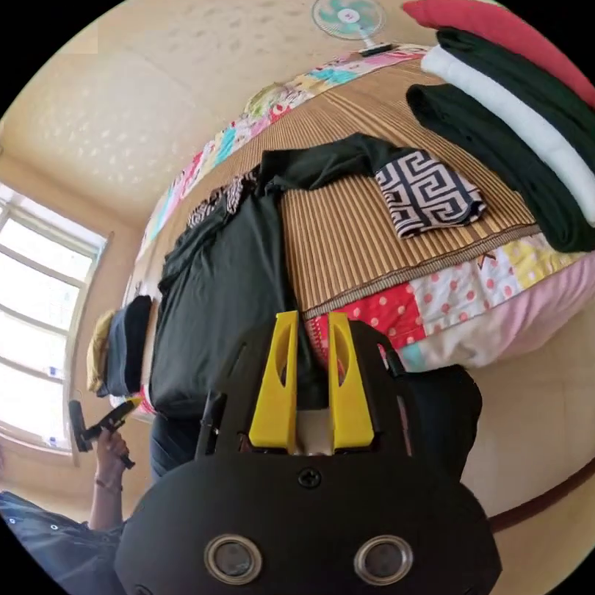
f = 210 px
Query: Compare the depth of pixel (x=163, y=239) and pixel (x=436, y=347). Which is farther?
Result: pixel (x=163, y=239)
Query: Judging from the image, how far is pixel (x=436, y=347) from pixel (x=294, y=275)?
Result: 18.2 centimetres
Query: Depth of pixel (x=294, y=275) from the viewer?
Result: 26.1 centimetres
